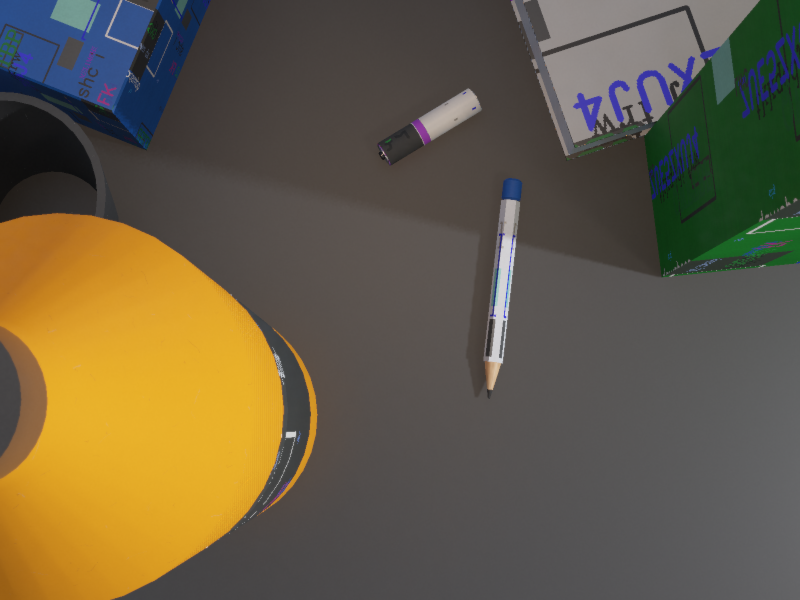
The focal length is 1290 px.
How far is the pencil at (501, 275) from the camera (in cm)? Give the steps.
Physical size ≈ 8.9 cm
Endpoints: (488, 398), (513, 178)
Size in pixels = √((513 - 488)² + (398 - 178)²) = 221 px
Depth = focal length × physical size / size in pixels = 1290 × 8.9 / 221 = 52.0 cm
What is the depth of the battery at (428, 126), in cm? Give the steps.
Physical size ≈ 4.6 cm
Endpoints: (380, 156), (476, 98)
Size in pixels = √((476 - 380)² + (156 - 98)²) = 112 px
Depth = focal length × physical size / size in pixels = 1290 × 4.6 / 112 = 53.0 cm
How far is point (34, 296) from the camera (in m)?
0.249
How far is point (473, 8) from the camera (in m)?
0.536
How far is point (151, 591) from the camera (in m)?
0.513
